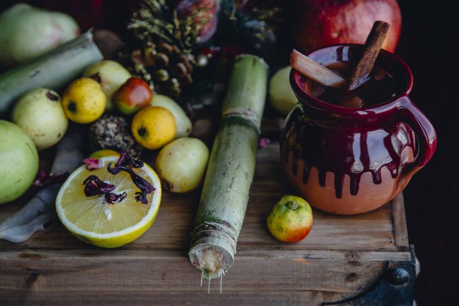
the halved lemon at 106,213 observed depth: 15 inches.
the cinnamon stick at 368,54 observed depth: 15 inches.
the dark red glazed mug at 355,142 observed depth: 15 inches.
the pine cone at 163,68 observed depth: 20 inches.
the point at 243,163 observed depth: 17 inches.
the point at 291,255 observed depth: 16 inches.
